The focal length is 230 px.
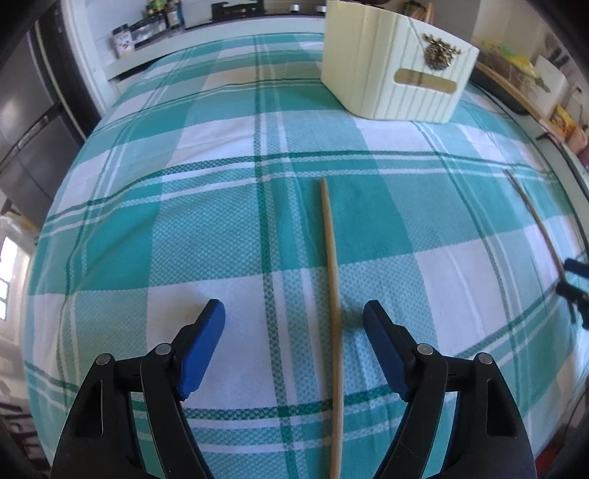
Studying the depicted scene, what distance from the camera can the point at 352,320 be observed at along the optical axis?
11.7cm

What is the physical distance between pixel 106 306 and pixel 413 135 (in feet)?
1.03

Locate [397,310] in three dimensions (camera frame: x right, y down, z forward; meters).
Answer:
(0.061, 0.039, 0.119)

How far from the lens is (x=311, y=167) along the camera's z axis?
0.551 ft

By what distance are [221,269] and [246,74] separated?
294mm

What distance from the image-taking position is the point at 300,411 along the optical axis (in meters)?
0.09

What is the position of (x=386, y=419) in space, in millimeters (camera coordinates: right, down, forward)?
(52, 97, 89)

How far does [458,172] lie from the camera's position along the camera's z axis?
0.575 feet

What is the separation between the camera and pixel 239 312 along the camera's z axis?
0.12 m

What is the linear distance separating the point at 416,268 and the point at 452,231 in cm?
5.2

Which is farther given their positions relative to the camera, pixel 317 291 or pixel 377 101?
pixel 377 101

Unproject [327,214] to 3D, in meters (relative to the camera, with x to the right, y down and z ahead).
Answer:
(0.023, -0.019, 0.147)

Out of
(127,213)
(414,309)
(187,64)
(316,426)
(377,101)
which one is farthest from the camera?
(187,64)

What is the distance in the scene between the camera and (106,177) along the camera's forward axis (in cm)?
17.1

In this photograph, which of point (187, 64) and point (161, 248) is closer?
point (161, 248)

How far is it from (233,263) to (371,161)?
5.32 inches

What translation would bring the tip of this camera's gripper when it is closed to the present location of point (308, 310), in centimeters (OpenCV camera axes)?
(0.9, 0.2, -1.1)

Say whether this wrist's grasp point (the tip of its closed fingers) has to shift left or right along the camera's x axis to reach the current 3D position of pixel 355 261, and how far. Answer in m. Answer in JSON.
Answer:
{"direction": "right", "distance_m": 0.038}

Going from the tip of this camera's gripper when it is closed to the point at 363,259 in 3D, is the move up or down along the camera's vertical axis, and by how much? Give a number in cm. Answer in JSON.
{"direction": "up", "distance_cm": 2.5}

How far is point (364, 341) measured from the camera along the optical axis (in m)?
0.11

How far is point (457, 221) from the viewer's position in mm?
148

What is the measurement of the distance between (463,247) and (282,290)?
0.14 meters

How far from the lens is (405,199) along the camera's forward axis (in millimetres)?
157

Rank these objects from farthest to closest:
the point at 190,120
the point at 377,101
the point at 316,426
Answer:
the point at 190,120 > the point at 377,101 > the point at 316,426

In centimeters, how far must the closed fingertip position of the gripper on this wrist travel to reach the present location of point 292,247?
3.3

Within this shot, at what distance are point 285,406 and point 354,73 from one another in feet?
0.88
